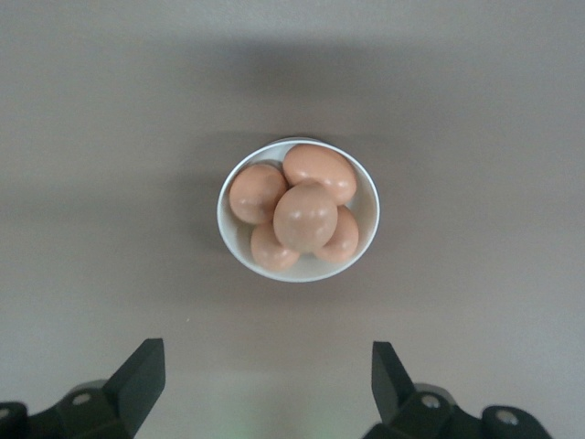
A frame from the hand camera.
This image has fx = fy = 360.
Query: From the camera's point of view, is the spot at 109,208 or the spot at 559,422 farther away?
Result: spot at 559,422
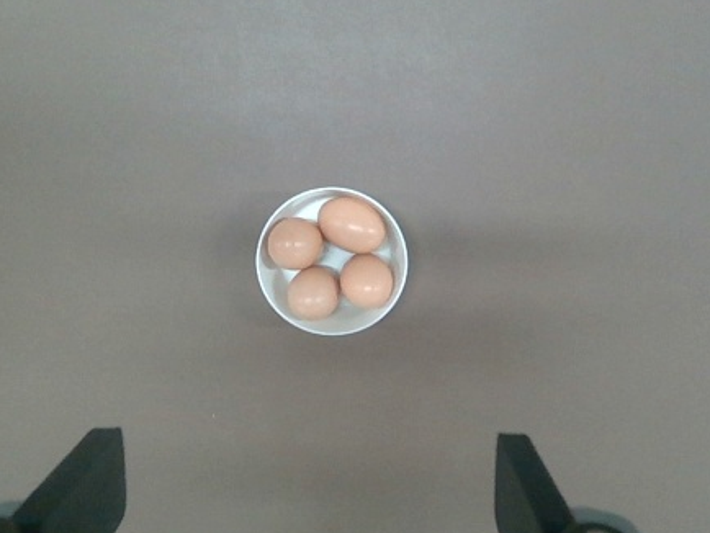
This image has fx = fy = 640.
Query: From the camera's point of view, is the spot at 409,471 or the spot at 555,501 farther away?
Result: spot at 409,471
